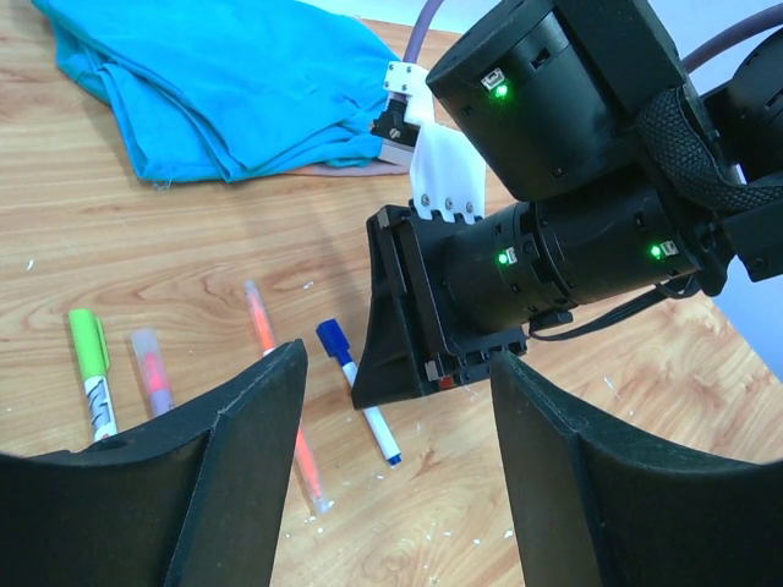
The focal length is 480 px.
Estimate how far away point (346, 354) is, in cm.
32.0
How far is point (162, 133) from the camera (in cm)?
32.6
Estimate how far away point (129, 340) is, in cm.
27.2
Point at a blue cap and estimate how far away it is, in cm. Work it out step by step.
Position in the image: (330, 333)
Edges: (324, 321), (345, 364)
Apparent size = √((345 − 324)² + (364 − 321)²) = 48 px
Actual size ≈ 3.2 cm
Distance = focal length × actual size ÷ apparent size = 480 × 3.2 ÷ 48 = 32.0 cm
